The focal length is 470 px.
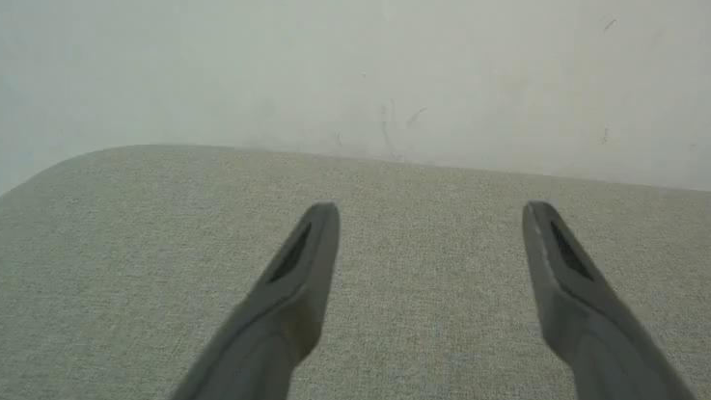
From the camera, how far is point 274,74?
1.883 feet

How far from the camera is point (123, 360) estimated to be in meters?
0.26

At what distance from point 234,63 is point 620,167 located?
0.48 metres

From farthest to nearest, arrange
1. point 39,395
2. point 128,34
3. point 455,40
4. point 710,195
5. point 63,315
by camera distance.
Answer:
point 128,34 → point 455,40 → point 710,195 → point 63,315 → point 39,395

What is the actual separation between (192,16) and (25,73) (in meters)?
0.25

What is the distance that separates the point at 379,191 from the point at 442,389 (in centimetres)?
18.9

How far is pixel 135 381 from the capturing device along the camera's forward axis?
25.2 centimetres

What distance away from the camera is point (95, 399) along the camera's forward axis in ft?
0.81

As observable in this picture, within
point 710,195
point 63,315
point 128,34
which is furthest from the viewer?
point 128,34

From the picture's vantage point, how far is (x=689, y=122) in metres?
0.48

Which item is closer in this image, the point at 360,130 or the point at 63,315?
the point at 63,315

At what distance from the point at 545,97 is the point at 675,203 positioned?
20.4 centimetres

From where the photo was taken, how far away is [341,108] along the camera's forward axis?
0.58 m

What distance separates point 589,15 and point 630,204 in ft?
0.72

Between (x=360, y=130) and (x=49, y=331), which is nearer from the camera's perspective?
(x=49, y=331)

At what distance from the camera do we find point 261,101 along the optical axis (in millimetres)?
599

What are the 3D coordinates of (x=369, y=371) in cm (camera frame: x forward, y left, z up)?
(24.0, -0.8, -8.2)

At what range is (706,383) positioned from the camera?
21.3cm

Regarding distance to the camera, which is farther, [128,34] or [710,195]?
[128,34]

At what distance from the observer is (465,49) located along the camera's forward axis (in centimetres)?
50.0

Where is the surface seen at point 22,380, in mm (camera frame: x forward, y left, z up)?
(260, 155, -84)

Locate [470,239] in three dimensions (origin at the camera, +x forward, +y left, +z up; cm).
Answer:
(32.4, -7.8, -2.8)

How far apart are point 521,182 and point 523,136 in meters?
0.17
